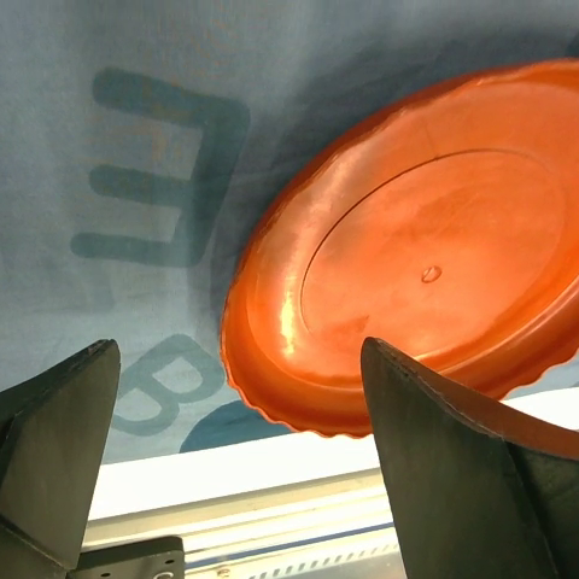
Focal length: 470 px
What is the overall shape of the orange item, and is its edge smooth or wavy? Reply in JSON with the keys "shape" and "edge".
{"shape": "oval", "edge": "wavy"}
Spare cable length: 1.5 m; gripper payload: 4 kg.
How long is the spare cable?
1.5 m
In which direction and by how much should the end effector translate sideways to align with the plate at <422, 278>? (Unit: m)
0.073 to the right
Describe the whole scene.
An orange dish with a scalloped rim lies on a blue-grey surface printed with large darker letters. Two dark gripper fingers reach in from the bottom of the view. Below the surface there is a bright white edge and some pale, rail-like strips.
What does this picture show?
A gripper's view of an orange dish resting on a blue-grey surface with large letters on it.
